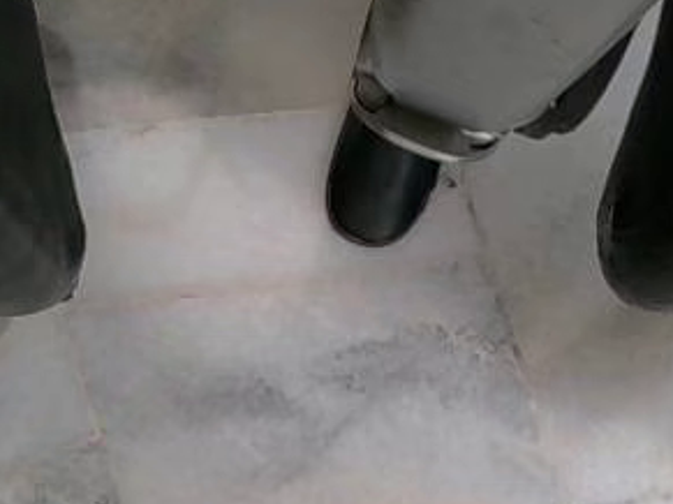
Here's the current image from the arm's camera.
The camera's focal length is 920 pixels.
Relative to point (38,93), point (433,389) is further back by 52.3 cm.
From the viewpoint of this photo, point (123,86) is 63.8 cm away.
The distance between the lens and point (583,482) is 61.2 cm.
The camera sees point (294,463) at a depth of 60.3 cm.
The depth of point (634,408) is 62.5 cm.
